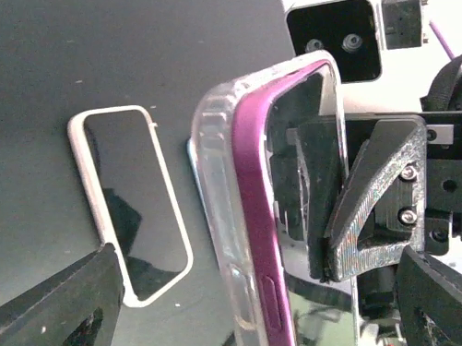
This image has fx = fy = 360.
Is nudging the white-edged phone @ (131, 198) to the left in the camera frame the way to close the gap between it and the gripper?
no
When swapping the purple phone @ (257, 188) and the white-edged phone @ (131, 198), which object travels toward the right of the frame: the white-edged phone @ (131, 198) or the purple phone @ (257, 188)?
the white-edged phone
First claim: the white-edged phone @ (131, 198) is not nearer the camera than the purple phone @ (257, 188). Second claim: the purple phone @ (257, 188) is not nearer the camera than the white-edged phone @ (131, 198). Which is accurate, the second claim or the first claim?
the first claim
